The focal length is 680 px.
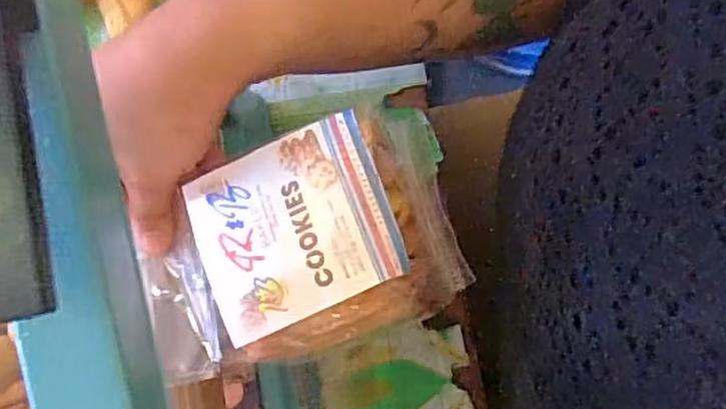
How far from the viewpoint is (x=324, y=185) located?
0.253 meters

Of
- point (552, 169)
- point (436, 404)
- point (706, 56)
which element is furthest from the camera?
point (436, 404)

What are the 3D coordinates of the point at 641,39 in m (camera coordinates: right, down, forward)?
(0.090, -0.053, 0.219)

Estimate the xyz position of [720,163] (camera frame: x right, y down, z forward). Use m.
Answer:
(0.099, -0.011, 0.188)

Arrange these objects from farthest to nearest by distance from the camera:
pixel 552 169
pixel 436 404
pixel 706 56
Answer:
pixel 436 404 → pixel 552 169 → pixel 706 56

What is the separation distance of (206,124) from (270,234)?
4.9cm

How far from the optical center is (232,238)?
258 mm

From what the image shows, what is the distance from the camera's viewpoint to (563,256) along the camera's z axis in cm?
23.0

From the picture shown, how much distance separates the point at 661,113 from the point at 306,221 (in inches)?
4.89

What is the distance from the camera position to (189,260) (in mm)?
295

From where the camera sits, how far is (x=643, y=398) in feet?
0.648

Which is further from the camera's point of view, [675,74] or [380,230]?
[380,230]

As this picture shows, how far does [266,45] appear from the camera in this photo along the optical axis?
0.844ft

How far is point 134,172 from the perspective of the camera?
0.260m

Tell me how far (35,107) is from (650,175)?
18.1 centimetres

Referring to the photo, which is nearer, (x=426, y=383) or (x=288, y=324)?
(x=288, y=324)

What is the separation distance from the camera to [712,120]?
0.192 metres

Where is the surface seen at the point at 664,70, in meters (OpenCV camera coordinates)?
(0.092, -0.041, 0.208)

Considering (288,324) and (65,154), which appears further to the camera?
(288,324)

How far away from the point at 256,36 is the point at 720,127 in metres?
0.159

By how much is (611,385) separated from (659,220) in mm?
52

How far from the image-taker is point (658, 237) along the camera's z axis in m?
0.200
